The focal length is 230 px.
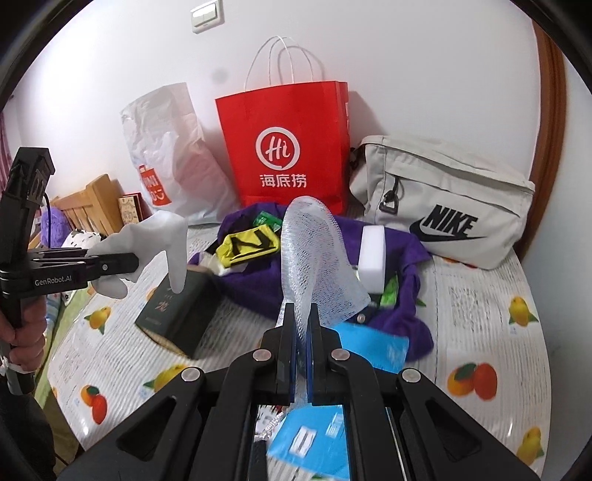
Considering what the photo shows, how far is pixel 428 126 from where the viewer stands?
369 millimetres

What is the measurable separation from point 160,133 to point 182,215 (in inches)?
7.43

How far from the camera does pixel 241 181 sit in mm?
454

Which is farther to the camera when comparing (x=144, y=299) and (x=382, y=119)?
(x=382, y=119)

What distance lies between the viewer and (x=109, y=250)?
15.8 centimetres

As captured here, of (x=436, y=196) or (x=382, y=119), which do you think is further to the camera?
(x=382, y=119)

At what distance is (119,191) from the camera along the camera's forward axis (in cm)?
73.8

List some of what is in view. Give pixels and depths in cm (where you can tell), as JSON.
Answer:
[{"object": "fruit-print table", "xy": [481, 318], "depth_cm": 25.1}, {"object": "purple cloth", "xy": [400, 259], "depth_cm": 33.1}, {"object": "white mesh sleeve", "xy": [315, 259]}]

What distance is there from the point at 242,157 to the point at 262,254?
206 millimetres

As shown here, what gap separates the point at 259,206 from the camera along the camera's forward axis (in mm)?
464

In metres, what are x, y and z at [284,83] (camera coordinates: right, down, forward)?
(-0.035, -0.359, 0.390)

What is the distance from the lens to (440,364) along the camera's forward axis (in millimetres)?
218

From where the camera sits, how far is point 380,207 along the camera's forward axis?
1.175 feet

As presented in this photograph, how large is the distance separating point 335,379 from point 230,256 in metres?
0.306

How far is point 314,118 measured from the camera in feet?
1.074

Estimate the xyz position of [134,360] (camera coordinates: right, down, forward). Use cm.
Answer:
(-25.3, 16.6, 24.9)

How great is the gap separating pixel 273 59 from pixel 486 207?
1.636ft

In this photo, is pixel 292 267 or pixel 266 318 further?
pixel 266 318
